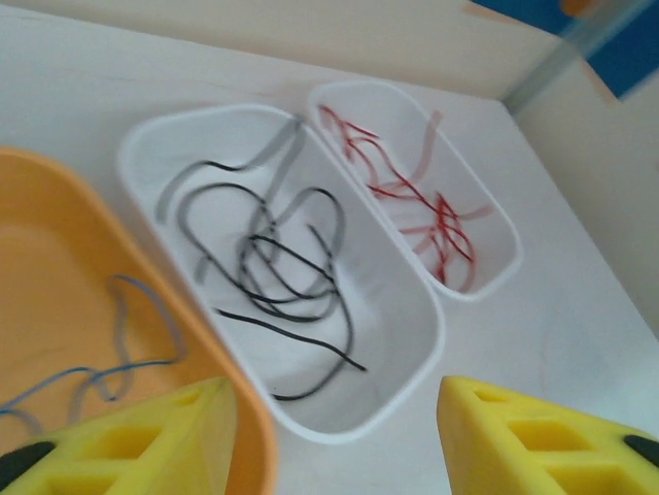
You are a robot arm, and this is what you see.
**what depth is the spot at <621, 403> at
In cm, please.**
~46.5 centimetres

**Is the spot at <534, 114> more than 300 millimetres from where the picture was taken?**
yep

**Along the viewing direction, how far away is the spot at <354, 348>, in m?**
~0.330 metres

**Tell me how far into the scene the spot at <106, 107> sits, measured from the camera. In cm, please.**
~33.5 centimetres

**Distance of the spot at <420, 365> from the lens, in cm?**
~28.1 centimetres

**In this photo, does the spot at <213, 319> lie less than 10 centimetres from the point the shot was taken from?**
nope

